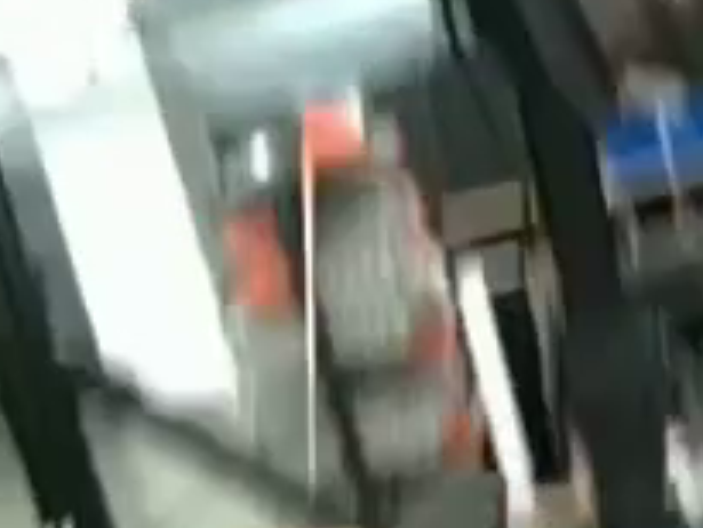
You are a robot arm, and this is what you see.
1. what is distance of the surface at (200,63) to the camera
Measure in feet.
13.8 feet.
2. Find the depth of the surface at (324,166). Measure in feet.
9.3 feet.
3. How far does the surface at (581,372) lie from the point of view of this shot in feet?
2.2 feet.
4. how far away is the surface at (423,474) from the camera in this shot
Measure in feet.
9.6 feet.
